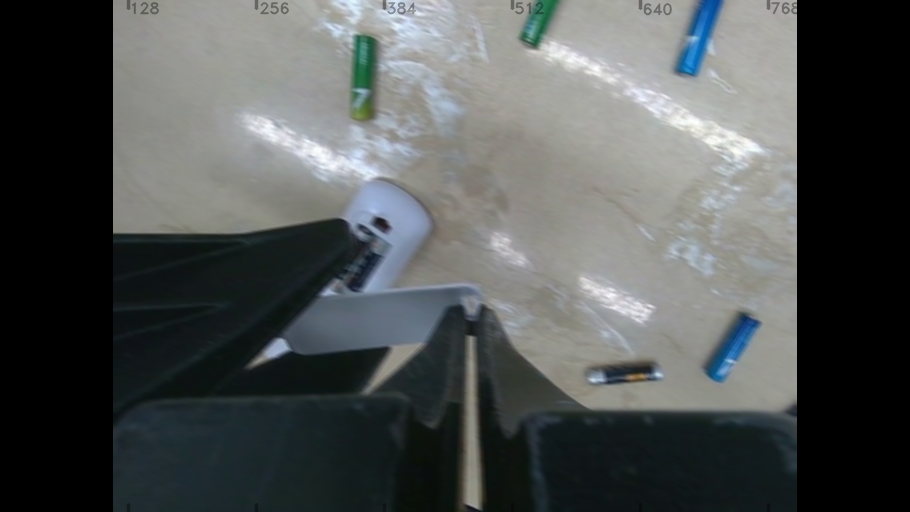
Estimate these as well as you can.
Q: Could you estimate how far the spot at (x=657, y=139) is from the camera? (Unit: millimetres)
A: 247mm.
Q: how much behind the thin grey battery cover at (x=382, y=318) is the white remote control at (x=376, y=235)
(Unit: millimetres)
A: 123mm.
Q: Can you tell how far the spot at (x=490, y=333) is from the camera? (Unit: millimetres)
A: 116mm.
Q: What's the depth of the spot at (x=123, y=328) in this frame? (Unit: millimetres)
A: 108mm.
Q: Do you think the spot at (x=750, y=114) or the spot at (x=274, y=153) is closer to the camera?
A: The spot at (x=750, y=114).
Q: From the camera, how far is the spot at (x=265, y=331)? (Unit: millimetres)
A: 113mm.
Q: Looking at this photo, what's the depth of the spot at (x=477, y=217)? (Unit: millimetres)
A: 275mm.
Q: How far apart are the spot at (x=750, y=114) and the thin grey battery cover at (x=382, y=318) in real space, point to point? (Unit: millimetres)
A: 215mm.
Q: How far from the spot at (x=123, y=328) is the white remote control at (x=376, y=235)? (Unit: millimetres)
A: 165mm.
